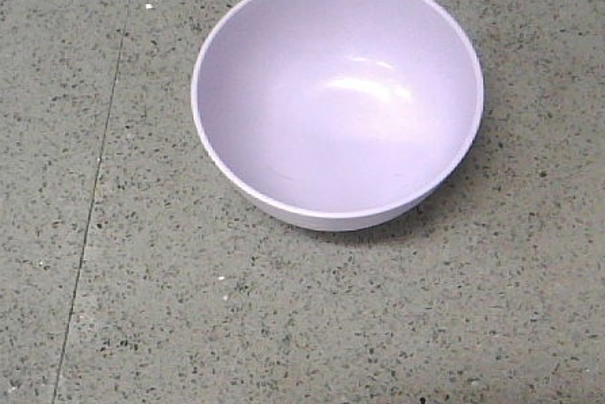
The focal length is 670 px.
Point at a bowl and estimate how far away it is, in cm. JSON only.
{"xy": [337, 105], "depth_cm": 36.1}
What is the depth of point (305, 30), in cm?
34.6
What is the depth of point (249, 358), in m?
0.327
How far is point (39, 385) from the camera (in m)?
0.326
